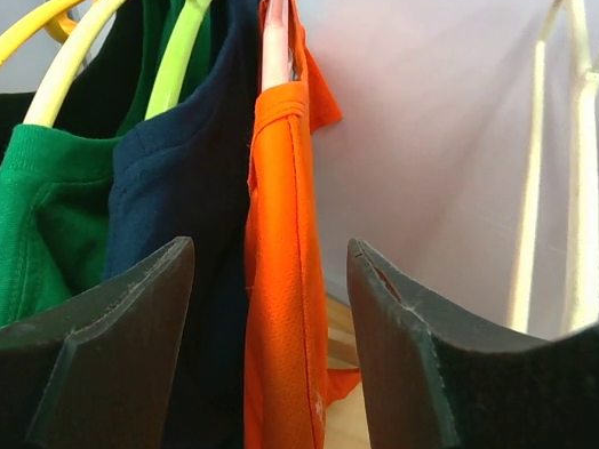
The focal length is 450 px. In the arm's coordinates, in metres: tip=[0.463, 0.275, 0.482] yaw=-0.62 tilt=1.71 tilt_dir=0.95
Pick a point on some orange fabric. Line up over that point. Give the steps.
Orange fabric: at (289, 385)
Spot straight below the gripper: (268, 249)
Offset right in the picture ≈ 0.007 m
Offset up in the picture ≈ -0.038 m
Picture right, in the arm's axes = (cos(yaw), sin(yaw)) = (cos(-0.62), sin(-0.62)) = (0.814, -0.581)
Picture up, in the arm's axes = (-sin(yaw), cos(yaw)) = (0.581, 0.814)
Move = offset right × picture right + offset up × picture up = 0.007 × (0.814, -0.581) + (-0.038) × (0.581, 0.814) = (-0.016, -0.035) m
Goal = tip + move = (0.463, 0.275) + (-0.016, -0.035) = (0.447, 0.240) m
Length of the move = √((-0.016)² + (-0.035)²) = 0.038 m
Lined up before the move (within 0.02 m)? 0.038 ≥ 0.02, so no
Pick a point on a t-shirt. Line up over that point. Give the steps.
T-shirt: at (181, 165)
Spot straight below the gripper: (268, 249)
Offset right in the picture ≈ -0.035 m
Offset up in the picture ≈ 0.037 m
Picture right, in the arm's axes = (cos(yaw), sin(yaw)) = (cos(-0.62), sin(-0.62)) = (0.814, -0.581)
Picture up, in the arm's axes = (-sin(yaw), cos(yaw)) = (0.581, 0.814)
Move = offset right × picture right + offset up × picture up = -0.035 × (0.814, -0.581) + 0.037 × (0.581, 0.814) = (-0.007, 0.050) m
Goal = tip + move = (0.463, 0.275) + (-0.007, 0.050) = (0.456, 0.325) m
Length of the move = √((-0.007)² + 0.050²) = 0.050 m
Lined up before the move (within 0.02 m)? 0.050 ≥ 0.02, so no
